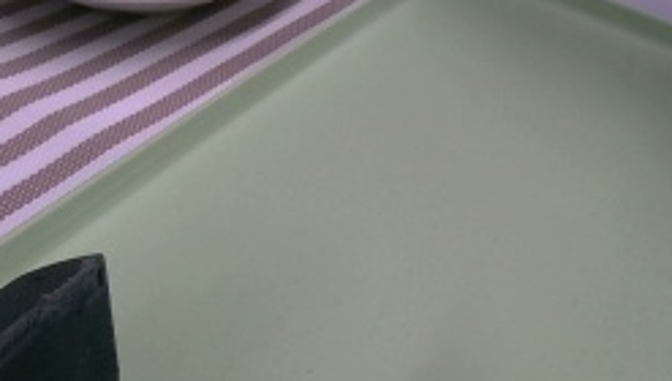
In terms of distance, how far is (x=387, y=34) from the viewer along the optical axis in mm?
326

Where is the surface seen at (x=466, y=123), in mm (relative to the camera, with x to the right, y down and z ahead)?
(61, -31, 277)

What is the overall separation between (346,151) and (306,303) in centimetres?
8.1

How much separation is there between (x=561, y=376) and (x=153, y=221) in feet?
0.488

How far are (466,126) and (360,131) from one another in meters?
0.052

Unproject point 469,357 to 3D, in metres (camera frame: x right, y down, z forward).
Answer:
(0.043, 0.054, 0.186)

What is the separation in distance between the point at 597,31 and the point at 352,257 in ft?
0.809

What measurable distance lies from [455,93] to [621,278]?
0.121 meters

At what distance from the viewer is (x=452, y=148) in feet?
0.862

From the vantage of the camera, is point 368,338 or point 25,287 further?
point 368,338

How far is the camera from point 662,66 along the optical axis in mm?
339

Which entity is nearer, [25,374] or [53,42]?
[25,374]

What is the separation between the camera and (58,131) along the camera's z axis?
24.4 cm

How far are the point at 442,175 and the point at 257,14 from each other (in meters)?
0.149

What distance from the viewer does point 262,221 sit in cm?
21.8

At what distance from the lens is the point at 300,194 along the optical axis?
23.0 centimetres

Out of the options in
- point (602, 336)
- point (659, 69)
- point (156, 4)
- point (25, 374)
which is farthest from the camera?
point (659, 69)

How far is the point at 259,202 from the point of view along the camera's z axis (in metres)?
0.225

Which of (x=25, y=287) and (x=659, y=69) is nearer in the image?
(x=25, y=287)

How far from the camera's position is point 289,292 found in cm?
19.7

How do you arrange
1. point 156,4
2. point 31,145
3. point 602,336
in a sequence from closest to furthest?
point 602,336, point 31,145, point 156,4

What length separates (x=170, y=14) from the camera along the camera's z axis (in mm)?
318

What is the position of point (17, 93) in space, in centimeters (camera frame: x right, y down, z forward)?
(-13.5, -4.1, 25.7)
